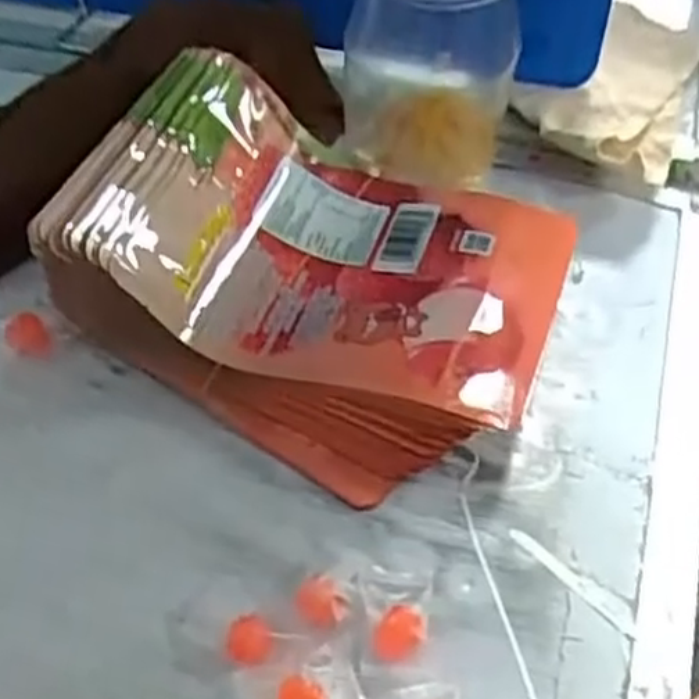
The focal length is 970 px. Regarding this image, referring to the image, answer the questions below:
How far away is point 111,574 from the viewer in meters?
0.437

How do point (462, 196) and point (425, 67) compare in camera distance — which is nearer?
point (462, 196)

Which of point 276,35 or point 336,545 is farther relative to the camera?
point 276,35

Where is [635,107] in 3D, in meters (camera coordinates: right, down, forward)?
(0.177, -0.149, 0.613)

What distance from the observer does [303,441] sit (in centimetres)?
47.6

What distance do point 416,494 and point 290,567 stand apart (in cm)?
7.1

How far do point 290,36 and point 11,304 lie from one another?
262 millimetres

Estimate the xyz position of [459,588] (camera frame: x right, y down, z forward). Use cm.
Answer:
(5.0, 10.8, 43.2)

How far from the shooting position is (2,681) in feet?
1.338

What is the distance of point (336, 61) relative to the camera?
0.672m

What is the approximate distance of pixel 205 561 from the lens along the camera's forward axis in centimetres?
44.0

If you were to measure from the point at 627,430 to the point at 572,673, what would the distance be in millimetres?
135

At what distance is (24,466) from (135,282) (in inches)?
4.32

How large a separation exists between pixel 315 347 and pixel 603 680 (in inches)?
7.94

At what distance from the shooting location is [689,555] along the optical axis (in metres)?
0.450

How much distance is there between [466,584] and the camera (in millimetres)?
433

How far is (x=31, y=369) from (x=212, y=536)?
13.9cm

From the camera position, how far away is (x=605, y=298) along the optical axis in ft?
1.803

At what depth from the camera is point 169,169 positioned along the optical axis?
489mm

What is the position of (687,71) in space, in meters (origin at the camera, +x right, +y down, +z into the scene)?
(0.225, -0.185, 0.663)

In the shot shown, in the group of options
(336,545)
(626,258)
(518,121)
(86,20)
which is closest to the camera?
(336,545)

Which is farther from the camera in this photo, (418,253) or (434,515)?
(418,253)

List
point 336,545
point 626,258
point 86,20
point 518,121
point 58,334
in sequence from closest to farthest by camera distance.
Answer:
point 336,545, point 58,334, point 626,258, point 518,121, point 86,20
